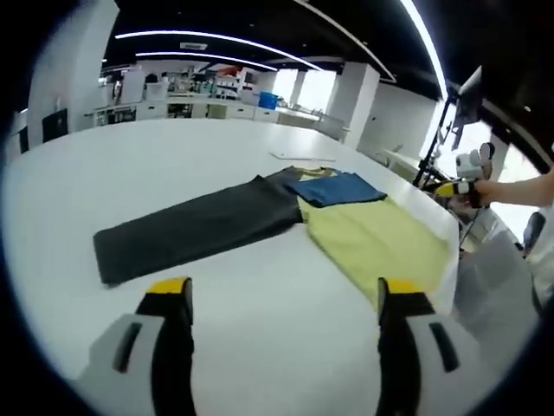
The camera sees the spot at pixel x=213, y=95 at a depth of 180.2 in.
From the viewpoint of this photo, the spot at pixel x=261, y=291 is 6.9 in away.
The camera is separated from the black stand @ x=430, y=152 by 33.6 in.
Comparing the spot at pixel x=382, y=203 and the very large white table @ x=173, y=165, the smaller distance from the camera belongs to the very large white table @ x=173, y=165.
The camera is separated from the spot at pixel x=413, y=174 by 87.2 in.
